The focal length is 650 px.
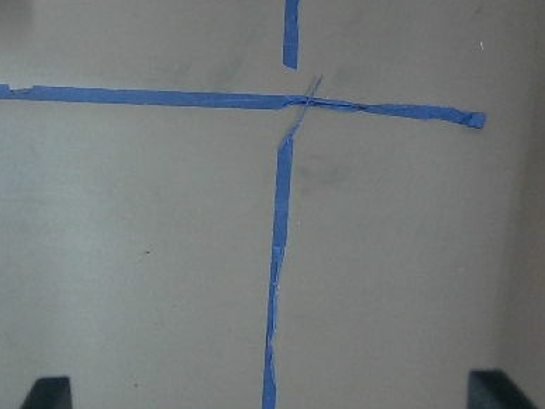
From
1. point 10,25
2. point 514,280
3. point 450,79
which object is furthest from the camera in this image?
point 514,280

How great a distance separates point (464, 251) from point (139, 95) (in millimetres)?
251

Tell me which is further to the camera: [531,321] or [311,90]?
[531,321]

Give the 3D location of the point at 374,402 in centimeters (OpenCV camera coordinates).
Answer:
(7.3, 14.4, 49.4)

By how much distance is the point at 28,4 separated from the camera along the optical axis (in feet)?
1.34

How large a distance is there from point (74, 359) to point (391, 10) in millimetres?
328

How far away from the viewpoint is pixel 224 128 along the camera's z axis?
43.9 cm

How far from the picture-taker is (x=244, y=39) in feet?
1.40

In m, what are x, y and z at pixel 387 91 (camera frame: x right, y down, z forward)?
(0.077, -0.076, 0.443)

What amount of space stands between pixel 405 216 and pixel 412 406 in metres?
0.14

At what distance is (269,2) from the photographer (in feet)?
1.39

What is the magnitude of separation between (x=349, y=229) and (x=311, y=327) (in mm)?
76

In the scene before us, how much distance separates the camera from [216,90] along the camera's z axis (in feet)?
1.42

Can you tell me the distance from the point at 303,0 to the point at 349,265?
0.609ft

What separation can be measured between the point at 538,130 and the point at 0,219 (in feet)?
1.23

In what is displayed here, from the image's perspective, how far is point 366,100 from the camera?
0.44 m

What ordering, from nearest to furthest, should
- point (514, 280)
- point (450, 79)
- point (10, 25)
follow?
point (10, 25) < point (450, 79) < point (514, 280)

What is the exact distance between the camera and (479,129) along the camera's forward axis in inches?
17.92

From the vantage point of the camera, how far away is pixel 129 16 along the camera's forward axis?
417mm

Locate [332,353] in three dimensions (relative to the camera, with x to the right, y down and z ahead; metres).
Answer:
(0.043, 0.107, 0.482)

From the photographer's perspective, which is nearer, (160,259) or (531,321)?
(160,259)

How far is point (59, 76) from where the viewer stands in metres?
0.42
